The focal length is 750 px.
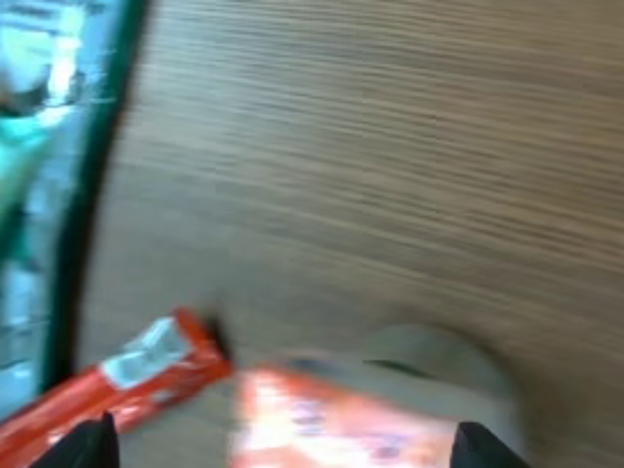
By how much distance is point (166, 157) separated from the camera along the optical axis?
11.32 inches

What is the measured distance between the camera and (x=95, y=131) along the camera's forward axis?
287 mm

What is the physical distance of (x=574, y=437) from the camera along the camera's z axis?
0.24 m

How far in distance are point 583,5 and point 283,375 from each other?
0.515 ft

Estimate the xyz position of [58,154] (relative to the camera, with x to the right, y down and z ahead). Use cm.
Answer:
(-9.9, -3.1, 28.5)

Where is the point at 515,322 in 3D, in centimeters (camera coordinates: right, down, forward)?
(6.6, 2.8, 24.8)

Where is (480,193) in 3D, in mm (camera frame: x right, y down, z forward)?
(56, -14, 249)

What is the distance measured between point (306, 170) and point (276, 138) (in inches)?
0.65

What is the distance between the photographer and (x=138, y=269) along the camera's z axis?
295 millimetres

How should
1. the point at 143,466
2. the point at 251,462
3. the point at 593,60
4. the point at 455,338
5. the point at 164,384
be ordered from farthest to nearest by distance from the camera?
the point at 143,466 → the point at 164,384 → the point at 455,338 → the point at 593,60 → the point at 251,462

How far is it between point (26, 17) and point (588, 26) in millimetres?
211

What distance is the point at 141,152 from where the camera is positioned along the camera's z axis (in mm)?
291

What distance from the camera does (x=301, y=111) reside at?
0.27m

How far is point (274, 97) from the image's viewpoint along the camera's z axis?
0.27 metres

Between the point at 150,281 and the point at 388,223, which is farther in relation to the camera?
the point at 150,281

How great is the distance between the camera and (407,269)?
0.26 metres

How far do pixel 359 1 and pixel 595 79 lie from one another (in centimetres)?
8.3

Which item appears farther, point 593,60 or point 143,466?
point 143,466

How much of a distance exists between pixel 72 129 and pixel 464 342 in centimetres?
16.7

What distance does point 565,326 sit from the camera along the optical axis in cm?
24.3

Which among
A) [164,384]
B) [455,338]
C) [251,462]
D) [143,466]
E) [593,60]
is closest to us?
[251,462]

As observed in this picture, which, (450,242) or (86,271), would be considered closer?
(450,242)

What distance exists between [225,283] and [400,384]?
135 mm
